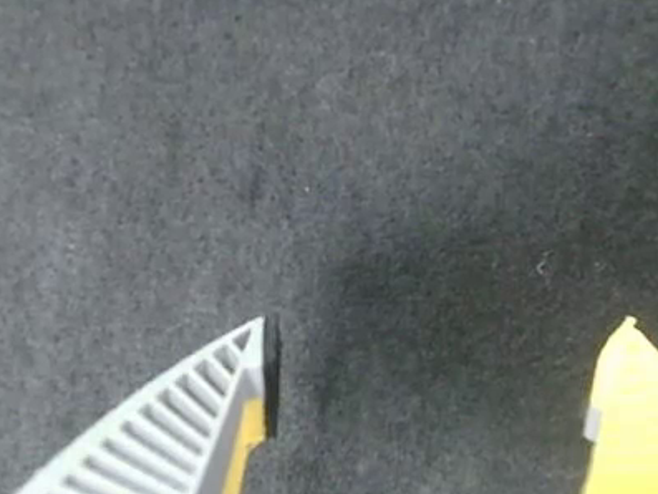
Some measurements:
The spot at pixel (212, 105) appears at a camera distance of 5.5 inches.
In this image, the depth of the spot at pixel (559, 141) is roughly 5.5 inches.
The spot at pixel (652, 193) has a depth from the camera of 5.5 inches.
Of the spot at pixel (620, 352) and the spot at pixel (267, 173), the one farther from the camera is the spot at pixel (267, 173).
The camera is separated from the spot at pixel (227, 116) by 5.5 inches.
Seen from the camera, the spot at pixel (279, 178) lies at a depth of 5.5 inches.
